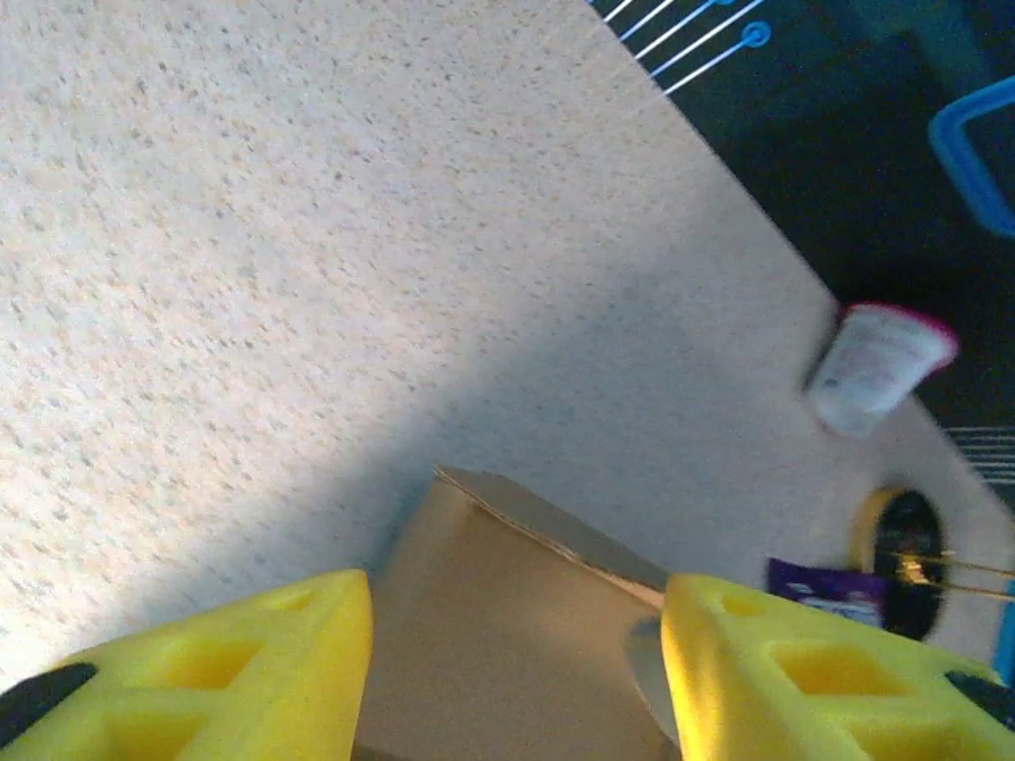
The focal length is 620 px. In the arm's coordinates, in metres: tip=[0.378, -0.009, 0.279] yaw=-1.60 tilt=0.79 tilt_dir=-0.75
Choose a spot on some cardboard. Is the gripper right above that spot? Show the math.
Cardboard: pixel (509, 606)
Going straight down, the gripper lands at: (233, 484)
Offset right in the picture ≈ 0.165 m
Offset up in the picture ≈ -0.082 m
Picture right, in the arm's axes = (cos(yaw), sin(yaw)) = (cos(-1.60), sin(-1.60)) = (-0.029, -1.000)
Picture up, in the arm's axes = (-sin(yaw), cos(yaw)) = (1.000, -0.029)
Move = offset right × picture right + offset up × picture up = 0.165 × (-0.029, -1.000) + (-0.082) × (1.000, -0.029) = (-0.087, -0.163) m
Target = tip + move = (0.378, -0.009) + (-0.087, -0.163) = (0.291, -0.172) m
Length of the move = √((-0.087)² + (-0.163)²) = 0.185 m
Lined up (within 0.02 m)? 0.185 ≥ 0.02, so no
